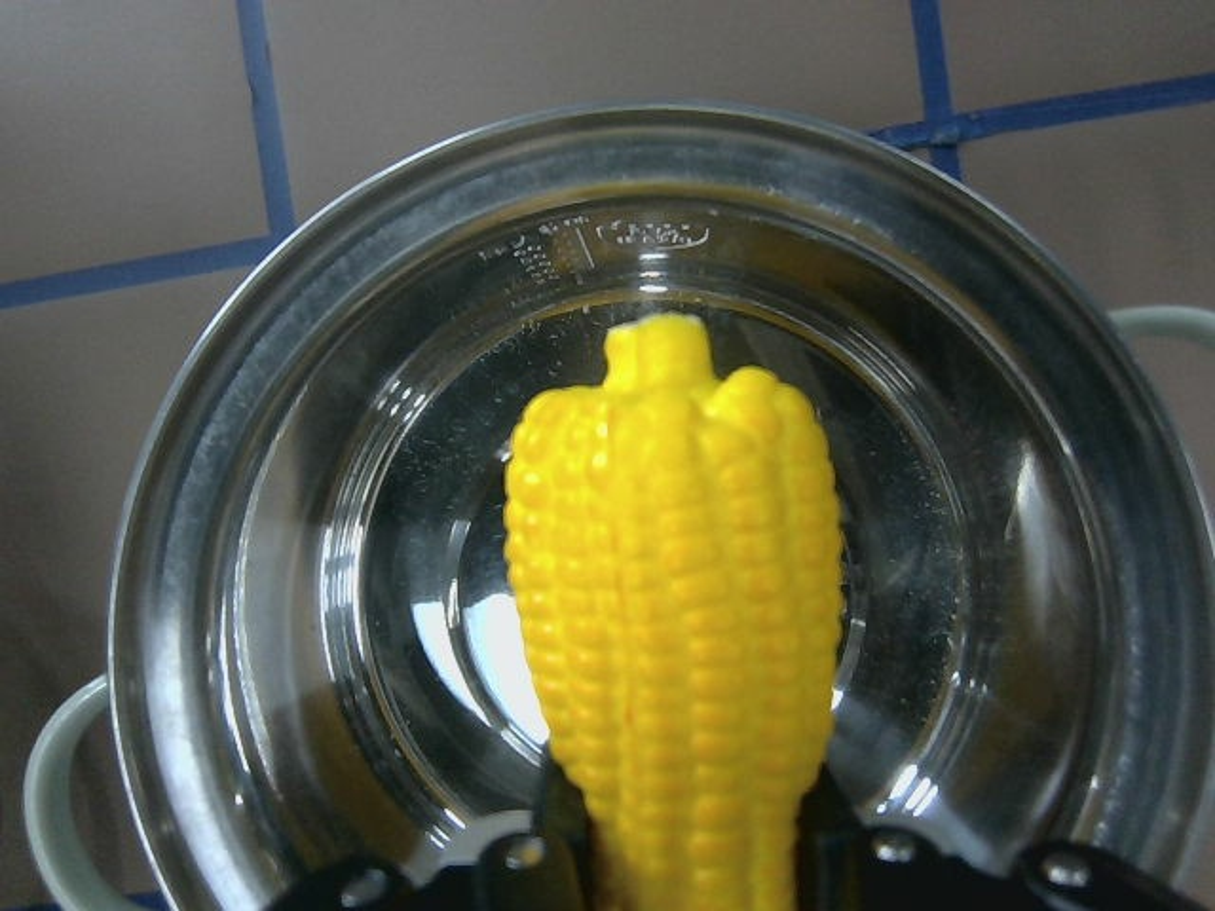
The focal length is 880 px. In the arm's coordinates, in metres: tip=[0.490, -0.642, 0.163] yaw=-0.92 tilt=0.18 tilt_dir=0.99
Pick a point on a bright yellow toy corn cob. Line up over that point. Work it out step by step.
Bright yellow toy corn cob: at (672, 511)
Going straight down, the gripper lands at: (676, 773)
Gap right in the picture ≈ 0.001 m
Gap up in the picture ≈ 0.049 m
Picture right, in the arm's axes = (cos(yaw), sin(yaw)) = (cos(-0.92), sin(-0.92)) = (0.606, -0.796)
Picture up, in the arm's axes = (-sin(yaw), cos(yaw)) = (0.796, 0.606)
Move = gap right × picture right + gap up × picture up = 0.001 × (0.606, -0.796) + 0.049 × (0.796, 0.606) = (0.040, 0.029) m
Target = tip + move = (0.490, -0.642) + (0.040, 0.029) = (0.530, -0.613) m
Length of the move = √(0.040² + 0.029²) = 0.049 m
Lined up before moving (within 0.02 m)? 0.049 ≥ 0.02, so no
